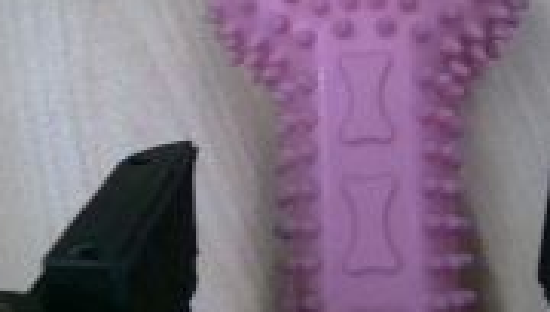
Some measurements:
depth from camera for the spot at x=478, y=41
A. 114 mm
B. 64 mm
A.
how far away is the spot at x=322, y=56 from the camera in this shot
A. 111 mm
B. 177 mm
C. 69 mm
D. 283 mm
A.
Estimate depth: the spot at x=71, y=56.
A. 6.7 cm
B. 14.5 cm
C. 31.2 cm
B.
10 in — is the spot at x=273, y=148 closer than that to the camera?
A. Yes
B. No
A.
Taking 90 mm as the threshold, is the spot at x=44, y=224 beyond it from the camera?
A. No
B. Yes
B.
